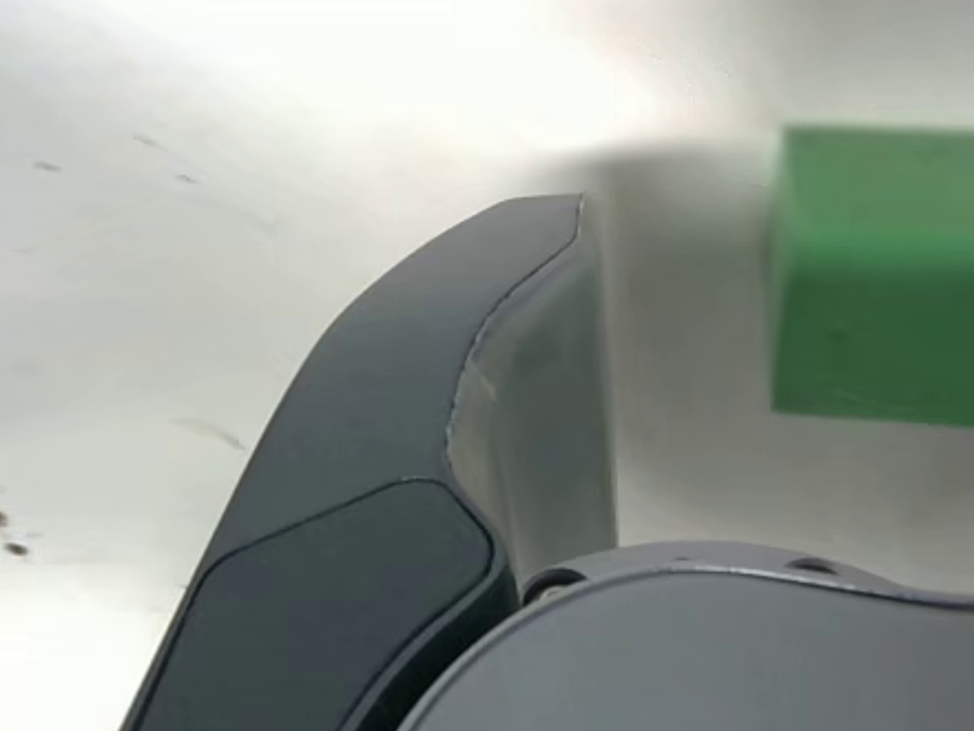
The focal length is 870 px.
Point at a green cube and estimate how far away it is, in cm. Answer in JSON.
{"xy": [910, 271], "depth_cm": 13.5}
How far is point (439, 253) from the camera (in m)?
0.11
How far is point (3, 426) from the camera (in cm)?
24.9
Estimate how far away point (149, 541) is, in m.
0.27
